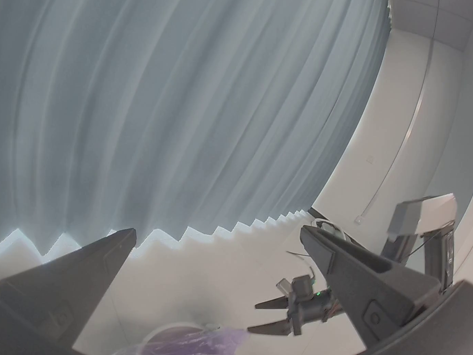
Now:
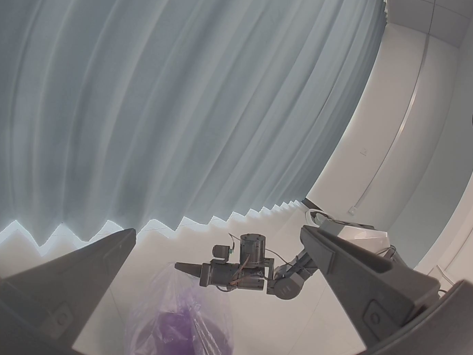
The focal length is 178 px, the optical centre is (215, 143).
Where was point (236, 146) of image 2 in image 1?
[242, 156]
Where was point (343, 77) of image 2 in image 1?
[349, 85]
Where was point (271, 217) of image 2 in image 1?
[277, 227]
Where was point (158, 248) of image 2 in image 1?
[161, 258]
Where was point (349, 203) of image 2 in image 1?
[356, 213]
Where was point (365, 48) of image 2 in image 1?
[370, 55]
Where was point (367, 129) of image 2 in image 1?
[373, 137]
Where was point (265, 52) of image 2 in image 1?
[272, 62]
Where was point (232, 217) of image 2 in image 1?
[237, 228]
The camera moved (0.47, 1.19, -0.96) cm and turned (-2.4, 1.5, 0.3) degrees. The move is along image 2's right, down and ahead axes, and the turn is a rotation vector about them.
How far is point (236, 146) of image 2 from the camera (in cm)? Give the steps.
Same point in image 1: (242, 156)
Lens distortion: small
With the camera's turn undone = (242, 156) rotated by (2.4, -1.5, -0.3) degrees = (237, 148)
Shift in y = 148 − 146 = 2 px, too small to triangulate
Estimated depth ≈ 84.0 cm
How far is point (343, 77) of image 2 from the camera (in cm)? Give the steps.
Same point in image 1: (349, 85)
Lens distortion: too large to triangulate
Estimated depth ≈ 117.9 cm
